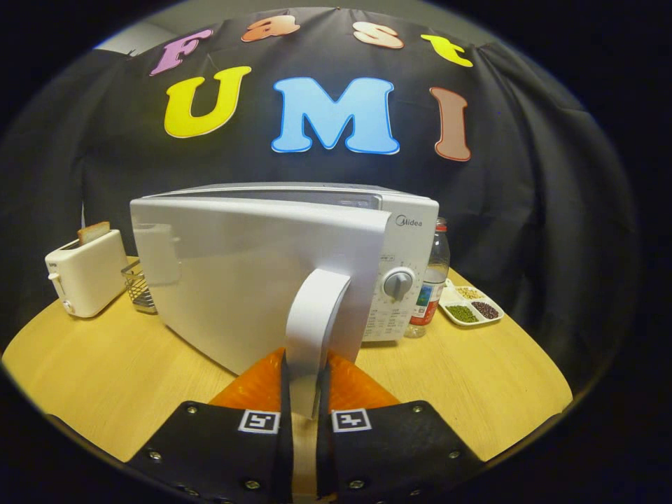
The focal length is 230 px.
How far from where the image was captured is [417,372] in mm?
257

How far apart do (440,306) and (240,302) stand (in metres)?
0.386

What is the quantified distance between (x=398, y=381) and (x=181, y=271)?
295 mm

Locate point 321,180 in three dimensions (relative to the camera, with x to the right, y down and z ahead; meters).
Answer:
(-0.034, -0.220, 0.586)

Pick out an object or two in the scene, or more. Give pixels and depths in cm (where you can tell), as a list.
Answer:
- white toaster (86,273)
- plastic bottle (432,280): 28.8 cm
- wire basket (140,287)
- white microwave (404,231): 23.2 cm
- round wooden table (89,378)

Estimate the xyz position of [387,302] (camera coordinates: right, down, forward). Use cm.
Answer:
(6.4, 6.9, 26.8)

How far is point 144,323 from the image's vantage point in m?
0.295

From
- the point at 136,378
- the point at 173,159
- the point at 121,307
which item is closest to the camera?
the point at 136,378

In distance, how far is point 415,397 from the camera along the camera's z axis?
218 mm

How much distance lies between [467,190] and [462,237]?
16.2 cm

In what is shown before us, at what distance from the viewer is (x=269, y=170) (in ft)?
1.884

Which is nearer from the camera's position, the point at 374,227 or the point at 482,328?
the point at 374,227

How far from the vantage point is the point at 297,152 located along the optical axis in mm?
559

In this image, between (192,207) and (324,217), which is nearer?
(324,217)

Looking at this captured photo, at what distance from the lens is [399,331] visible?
29.0 centimetres

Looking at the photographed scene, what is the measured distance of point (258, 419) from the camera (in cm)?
5.6

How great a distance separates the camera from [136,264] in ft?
1.139

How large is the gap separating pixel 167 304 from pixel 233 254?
0.631ft
